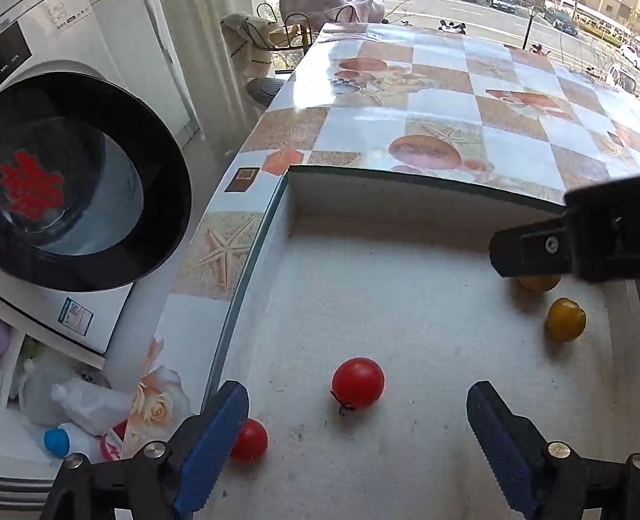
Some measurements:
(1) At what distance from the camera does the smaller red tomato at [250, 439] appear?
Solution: 11.6 cm.
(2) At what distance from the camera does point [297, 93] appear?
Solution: 28.7 cm.
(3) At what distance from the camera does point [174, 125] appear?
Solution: 109.6 cm.
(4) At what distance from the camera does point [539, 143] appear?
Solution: 21.8 cm.
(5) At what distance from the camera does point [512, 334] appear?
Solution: 13.7 cm.
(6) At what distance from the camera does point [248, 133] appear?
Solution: 102.6 cm.
